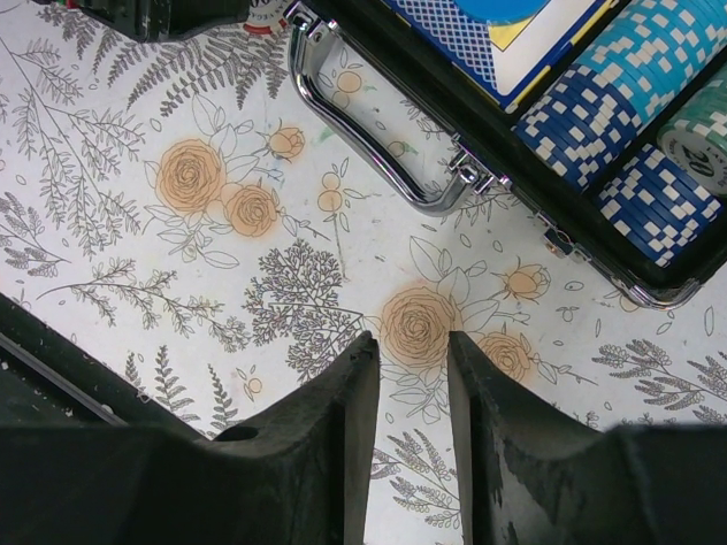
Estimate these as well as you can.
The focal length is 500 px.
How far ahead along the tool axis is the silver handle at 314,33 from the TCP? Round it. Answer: 15 cm in the pointing direction.
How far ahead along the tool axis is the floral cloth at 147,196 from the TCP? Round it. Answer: 13 cm in the pointing direction.
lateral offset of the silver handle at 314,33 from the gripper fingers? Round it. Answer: Roughly 4 cm left.
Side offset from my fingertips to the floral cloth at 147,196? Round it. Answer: 14 cm left, more or less.
